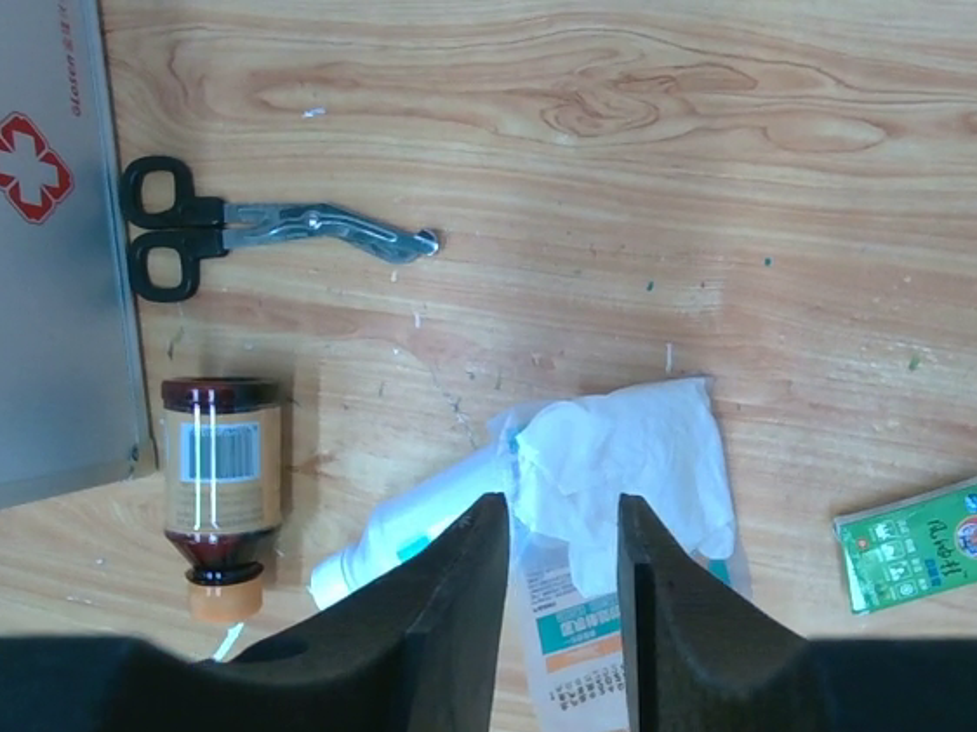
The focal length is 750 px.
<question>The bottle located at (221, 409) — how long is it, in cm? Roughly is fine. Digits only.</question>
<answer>10</answer>
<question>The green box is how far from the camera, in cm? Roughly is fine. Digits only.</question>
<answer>27</answer>
